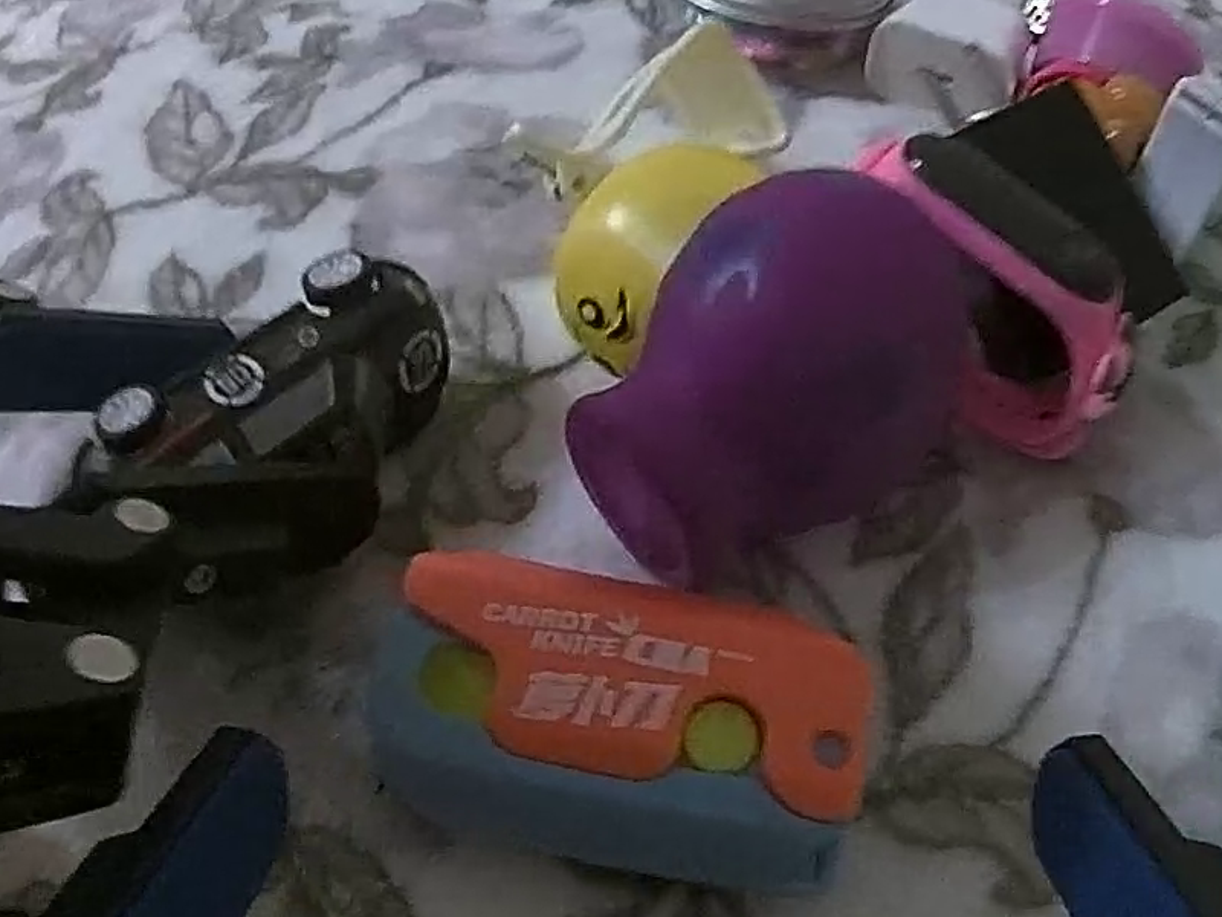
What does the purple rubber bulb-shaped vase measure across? 68 mm
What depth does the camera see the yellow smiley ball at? 154 mm
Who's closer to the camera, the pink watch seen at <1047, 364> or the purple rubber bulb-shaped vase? the purple rubber bulb-shaped vase
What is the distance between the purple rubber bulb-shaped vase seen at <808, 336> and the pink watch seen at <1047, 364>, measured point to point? 65 mm
